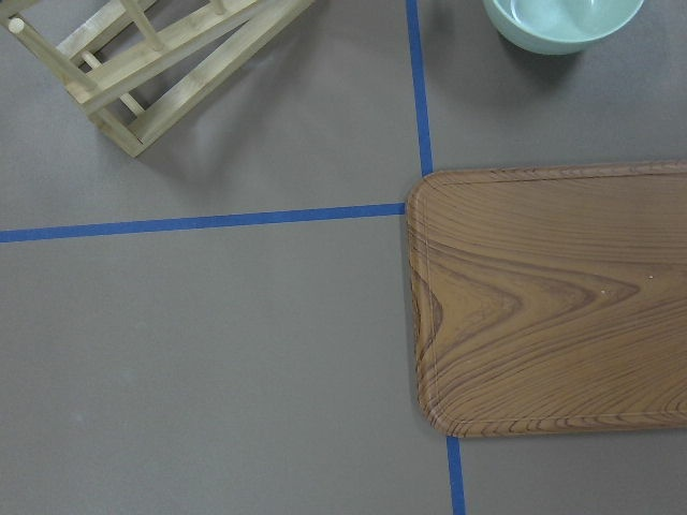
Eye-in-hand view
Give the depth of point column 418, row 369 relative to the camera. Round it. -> 40 centimeters.
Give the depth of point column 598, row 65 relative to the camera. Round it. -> 44 centimeters.
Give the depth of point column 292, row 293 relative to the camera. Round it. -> 42 centimeters.
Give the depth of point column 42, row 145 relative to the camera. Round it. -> 45 centimeters.
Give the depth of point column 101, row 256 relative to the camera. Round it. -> 43 centimeters.
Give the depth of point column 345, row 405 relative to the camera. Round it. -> 41 centimeters.
